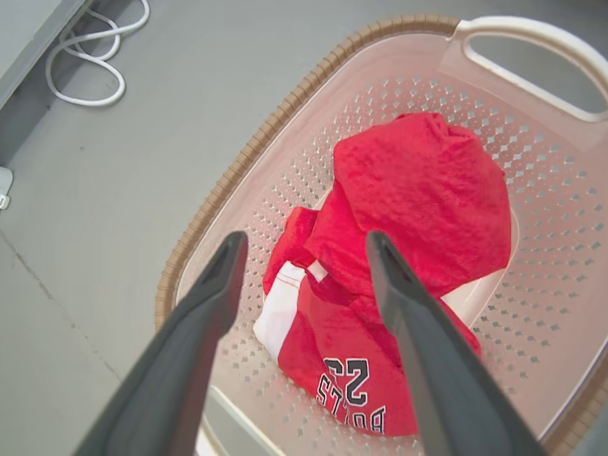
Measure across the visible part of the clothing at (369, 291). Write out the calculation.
Real span ≈ 22.1 cm
Endpoints: (314, 395), (458, 127)
Span in the image = √((458 - 314)² + (395 - 127)²) = 304 px
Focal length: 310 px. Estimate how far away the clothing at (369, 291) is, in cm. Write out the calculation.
Distance = focal length · real span / span in the image = 310 · 22.1 / 304 = 22.5 cm
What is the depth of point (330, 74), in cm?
21.1
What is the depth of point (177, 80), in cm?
41.2
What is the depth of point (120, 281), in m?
0.370
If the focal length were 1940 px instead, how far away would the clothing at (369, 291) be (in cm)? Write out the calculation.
Distance = focal length · real span / span in the image = 1940 · 22.1 / 304 = 141.0 cm
